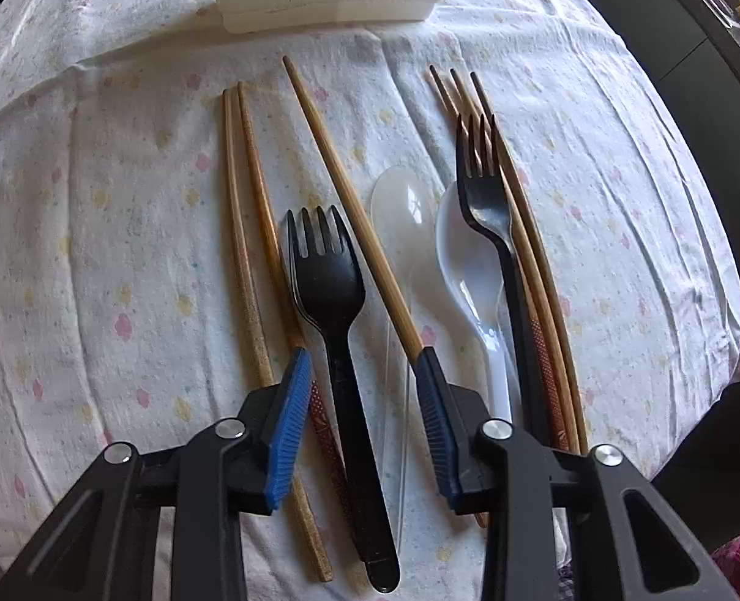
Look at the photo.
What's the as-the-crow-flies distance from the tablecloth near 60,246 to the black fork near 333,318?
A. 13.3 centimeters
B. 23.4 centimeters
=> A. 13.3 centimeters
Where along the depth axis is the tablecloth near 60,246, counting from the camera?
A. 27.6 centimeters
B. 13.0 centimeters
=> B. 13.0 centimeters
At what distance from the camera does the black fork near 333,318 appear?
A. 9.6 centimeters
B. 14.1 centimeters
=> B. 14.1 centimeters
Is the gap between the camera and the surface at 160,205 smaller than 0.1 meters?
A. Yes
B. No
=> B. No
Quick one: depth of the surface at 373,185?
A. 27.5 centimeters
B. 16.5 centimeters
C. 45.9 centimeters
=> B. 16.5 centimeters
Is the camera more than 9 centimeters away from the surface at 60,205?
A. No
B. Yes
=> B. Yes
